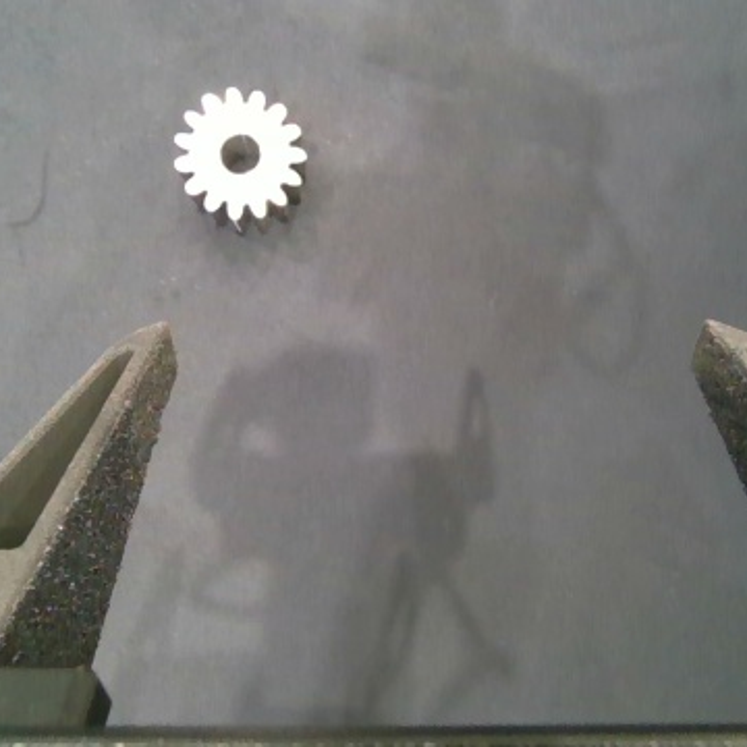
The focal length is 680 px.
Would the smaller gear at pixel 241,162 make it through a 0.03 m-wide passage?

No

